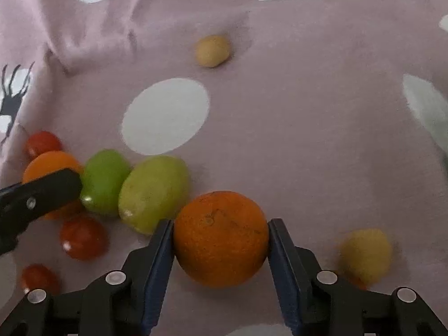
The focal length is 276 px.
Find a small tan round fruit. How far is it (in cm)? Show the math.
Position in the image: (213, 51)
Opposite edges: (194, 51), (232, 51)
Size in the image = 232 - 194 = 38 px
Actual size ~ 3.0 cm
Depth = focal length * actual size / size in the image = 276 * 3.0 / 38 = 21.8 cm
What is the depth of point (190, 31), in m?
0.213
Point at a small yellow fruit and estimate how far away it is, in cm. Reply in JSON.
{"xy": [366, 255], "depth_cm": 10.5}
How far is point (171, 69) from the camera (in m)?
0.222
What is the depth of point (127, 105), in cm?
21.0
